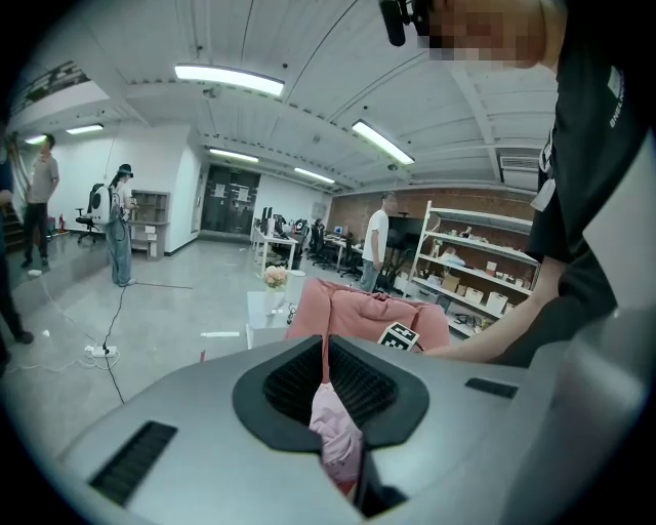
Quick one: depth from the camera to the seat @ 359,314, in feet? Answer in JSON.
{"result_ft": 2.0}

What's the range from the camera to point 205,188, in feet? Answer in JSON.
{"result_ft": 14.8}

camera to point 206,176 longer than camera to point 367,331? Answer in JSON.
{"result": true}

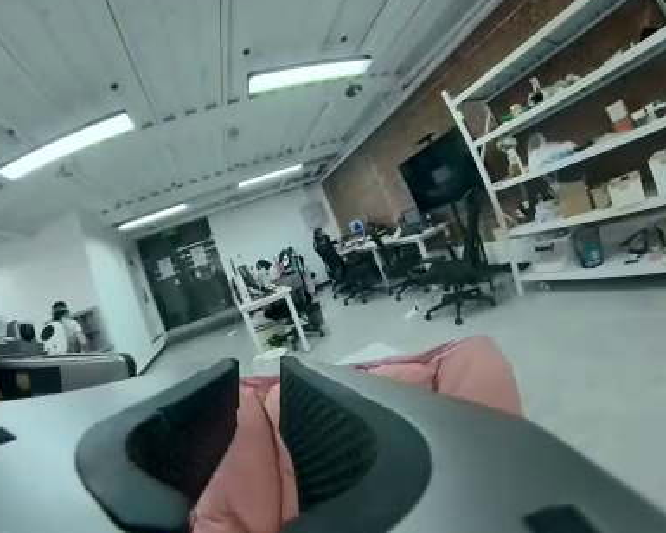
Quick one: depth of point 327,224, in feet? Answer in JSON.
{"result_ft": 19.0}

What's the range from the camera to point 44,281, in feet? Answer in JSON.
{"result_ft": 8.2}

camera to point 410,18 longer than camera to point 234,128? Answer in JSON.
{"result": false}

